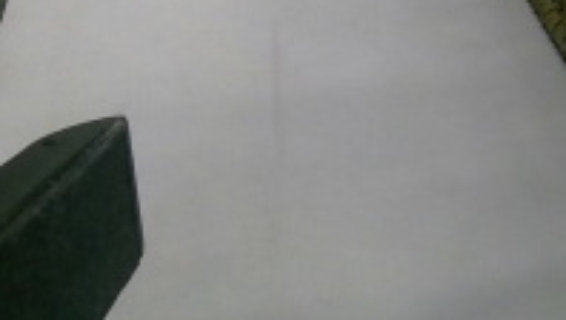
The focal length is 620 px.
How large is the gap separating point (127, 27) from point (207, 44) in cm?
2.4

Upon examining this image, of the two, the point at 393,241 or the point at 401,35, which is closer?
the point at 393,241

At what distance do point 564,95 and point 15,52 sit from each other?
151 mm

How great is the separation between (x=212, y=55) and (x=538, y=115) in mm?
91

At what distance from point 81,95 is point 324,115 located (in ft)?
0.206

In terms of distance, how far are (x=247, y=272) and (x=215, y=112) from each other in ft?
0.152

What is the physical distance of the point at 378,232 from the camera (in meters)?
0.139

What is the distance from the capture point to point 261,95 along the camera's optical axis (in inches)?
6.55

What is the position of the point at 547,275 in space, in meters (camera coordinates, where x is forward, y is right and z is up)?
(0.130, 0.057, -0.025)

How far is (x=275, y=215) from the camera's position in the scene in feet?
0.471

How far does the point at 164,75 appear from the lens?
0.172 meters

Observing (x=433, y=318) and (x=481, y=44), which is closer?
(x=433, y=318)

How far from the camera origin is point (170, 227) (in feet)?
0.469

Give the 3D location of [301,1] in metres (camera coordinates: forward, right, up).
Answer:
(0.190, 0.006, 0.049)

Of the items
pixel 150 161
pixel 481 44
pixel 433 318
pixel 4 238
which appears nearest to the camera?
pixel 4 238

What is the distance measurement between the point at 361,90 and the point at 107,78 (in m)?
0.068

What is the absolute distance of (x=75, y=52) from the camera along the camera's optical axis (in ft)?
0.586

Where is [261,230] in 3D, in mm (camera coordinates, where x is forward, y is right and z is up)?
(141, -4, -15)

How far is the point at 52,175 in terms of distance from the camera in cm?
7.8

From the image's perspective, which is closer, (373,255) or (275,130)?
(373,255)

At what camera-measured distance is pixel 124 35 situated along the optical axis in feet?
0.597

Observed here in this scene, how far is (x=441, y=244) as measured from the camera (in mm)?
136

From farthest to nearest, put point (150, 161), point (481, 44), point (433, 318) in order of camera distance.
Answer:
1. point (481, 44)
2. point (150, 161)
3. point (433, 318)
